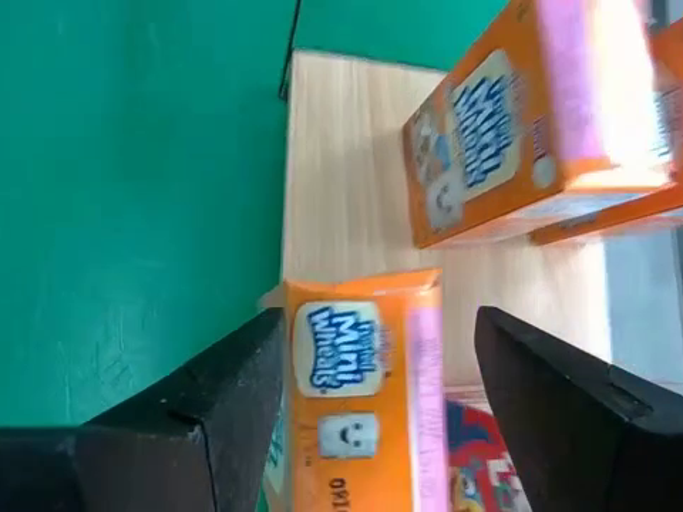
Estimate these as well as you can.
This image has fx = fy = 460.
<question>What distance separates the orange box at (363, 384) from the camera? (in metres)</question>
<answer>0.104 m</answer>
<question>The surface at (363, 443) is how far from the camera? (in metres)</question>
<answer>0.104 m</answer>
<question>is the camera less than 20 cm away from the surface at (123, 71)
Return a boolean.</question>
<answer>false</answer>
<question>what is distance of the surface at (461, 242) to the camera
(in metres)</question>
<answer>0.235 m</answer>
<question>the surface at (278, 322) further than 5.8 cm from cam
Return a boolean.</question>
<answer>true</answer>
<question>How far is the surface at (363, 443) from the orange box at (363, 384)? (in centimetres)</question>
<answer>1.3 cm</answer>
